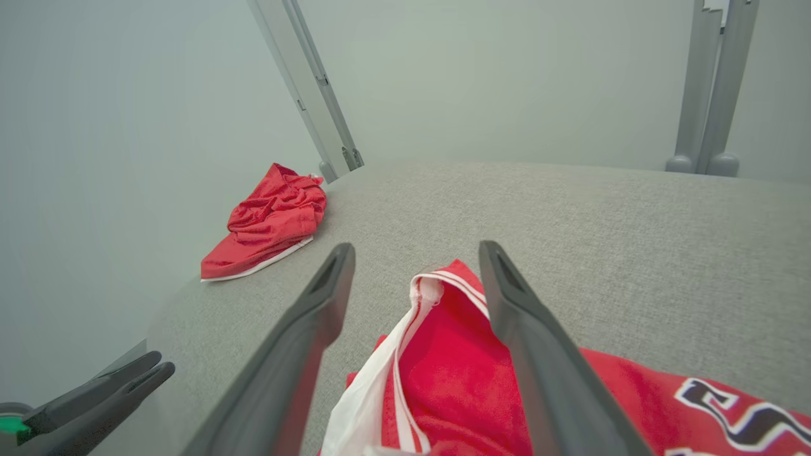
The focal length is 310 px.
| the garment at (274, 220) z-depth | 41 cm |
